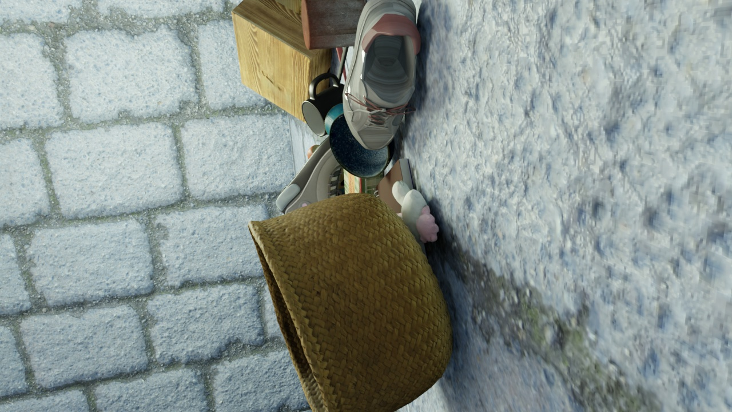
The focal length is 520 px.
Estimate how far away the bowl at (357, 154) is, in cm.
84.9
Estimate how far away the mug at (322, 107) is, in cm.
105.0
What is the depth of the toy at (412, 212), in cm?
71.4
